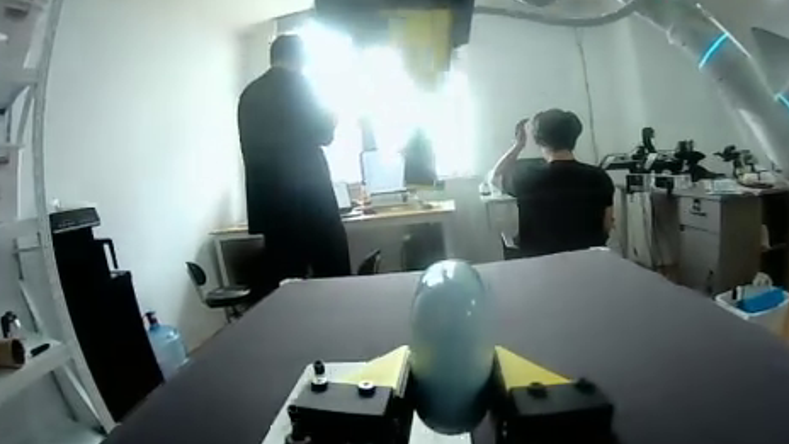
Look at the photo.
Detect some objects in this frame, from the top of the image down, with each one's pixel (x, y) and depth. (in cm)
1. computer monitor: [383, 172], 240.7 cm
2. gray cabinet: [720, 233], 133.8 cm
3. white desk: [230, 242], 229.0 cm
4. black office chair: [509, 242], 177.4 cm
5. black office chair: [371, 264], 164.2 cm
6. black office chair: [233, 300], 159.8 cm
7. blue water bottle: [165, 341], 119.4 cm

